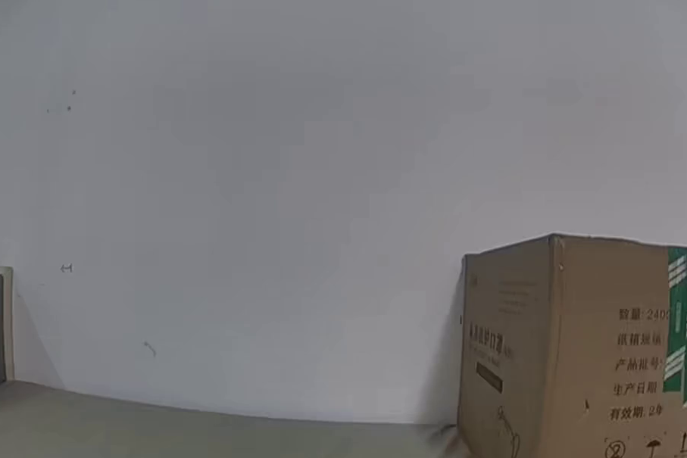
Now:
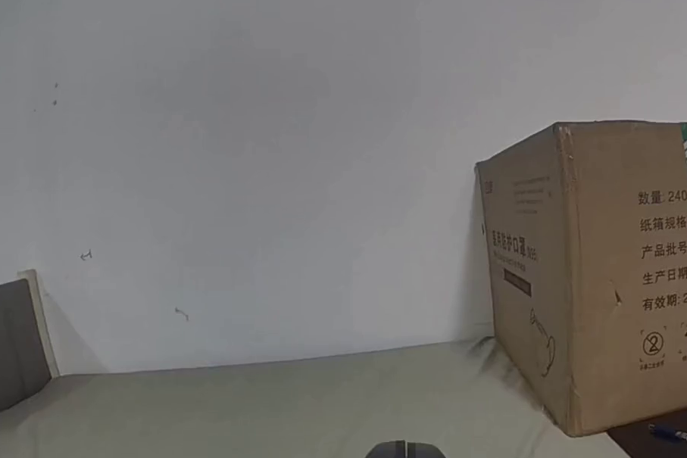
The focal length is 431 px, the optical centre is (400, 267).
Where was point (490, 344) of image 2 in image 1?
[452, 432]
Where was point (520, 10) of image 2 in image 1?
[530, 113]
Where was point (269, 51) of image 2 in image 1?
[285, 109]
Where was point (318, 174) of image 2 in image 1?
[310, 239]
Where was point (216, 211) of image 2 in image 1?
[203, 255]
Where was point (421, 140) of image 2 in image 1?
[415, 224]
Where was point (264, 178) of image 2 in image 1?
[257, 232]
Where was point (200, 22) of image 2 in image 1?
[225, 65]
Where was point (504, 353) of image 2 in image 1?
[464, 443]
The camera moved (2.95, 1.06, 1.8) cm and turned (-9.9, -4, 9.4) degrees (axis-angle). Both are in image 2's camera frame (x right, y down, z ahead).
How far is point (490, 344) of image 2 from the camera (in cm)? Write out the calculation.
Match in image 1: (452, 432)
Lens distortion: too large to triangulate
Depth by eye: about 115.2 cm
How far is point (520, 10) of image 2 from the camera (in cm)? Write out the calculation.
Match in image 1: (530, 113)
Lens distortion: too large to triangulate
Depth by eye: about 110.8 cm
